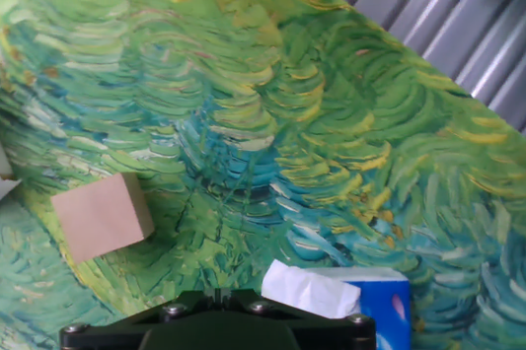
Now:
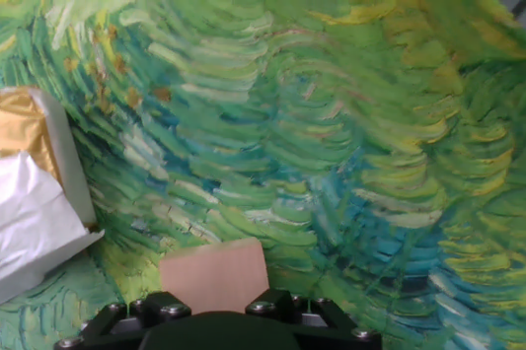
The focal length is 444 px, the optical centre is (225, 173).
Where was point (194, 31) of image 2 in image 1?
[69, 20]
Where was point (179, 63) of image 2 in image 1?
[60, 47]
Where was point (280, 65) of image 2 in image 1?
[140, 39]
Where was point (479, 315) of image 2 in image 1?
[309, 210]
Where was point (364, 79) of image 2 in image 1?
[206, 41]
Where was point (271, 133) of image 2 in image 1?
[141, 91]
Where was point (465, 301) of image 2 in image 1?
[298, 200]
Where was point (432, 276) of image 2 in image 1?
[272, 184]
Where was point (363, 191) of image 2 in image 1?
[216, 127]
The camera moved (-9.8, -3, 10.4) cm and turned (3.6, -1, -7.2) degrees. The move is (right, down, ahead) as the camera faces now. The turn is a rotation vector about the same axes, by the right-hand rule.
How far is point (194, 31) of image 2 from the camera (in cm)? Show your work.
Match in image 1: (69, 20)
Lens distortion: small
With the camera's turn undone = (69, 20) rotated by (-3.6, 1, 7.2) degrees = (99, 34)
Shift in x = 99 - 194 = -95 px
Pixels from centre = 99 - 225 = -126 px
Depth = (focal length * move right - pixels from centre * move ahead) / shift = (444 * (-9.8) - (-126) * 10.4) / (-95) = (-4351.2 - (-1310.4)) / (-95) = -3040.8 / (-95) = 32.0 cm
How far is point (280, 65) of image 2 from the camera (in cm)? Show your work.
Match in image 1: (140, 39)
Lens distortion: small
With the camera's turn undone = (140, 39) rotated by (-3.6, 1, 7.2) degrees = (165, 60)
Shift in x = 165 - 280 = -115 px
Pixels from centre = 165 - 225 = -60 px
Depth = (focal length * move right - pixels from centre * move ahead) / shift = (444 * (-9.8) - (-60) * 10.4) / (-115) = (-4351.2 - (-624)) / (-115) = -3727.2 / (-115) = 32.4 cm
